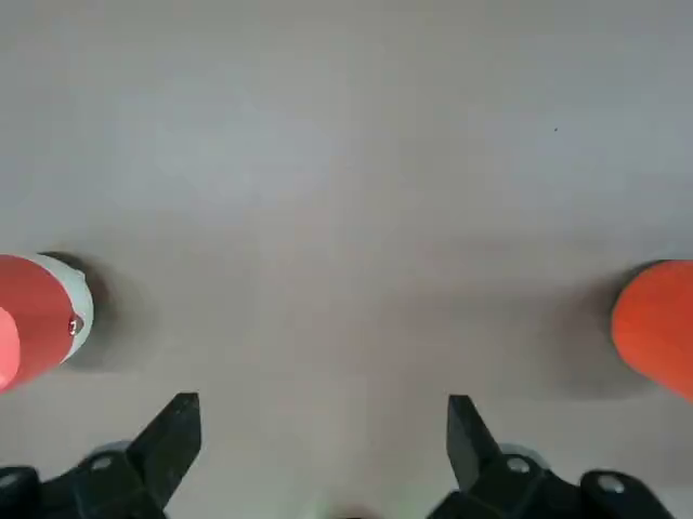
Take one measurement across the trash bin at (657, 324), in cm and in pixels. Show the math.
Physical size ≈ 17.0 cm
Edge pixels: (651, 263), (651, 380)
Apparent size = 380 − 263 = 117 px
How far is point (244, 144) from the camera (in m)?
0.614
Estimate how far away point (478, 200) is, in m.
0.614
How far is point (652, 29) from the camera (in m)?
0.566
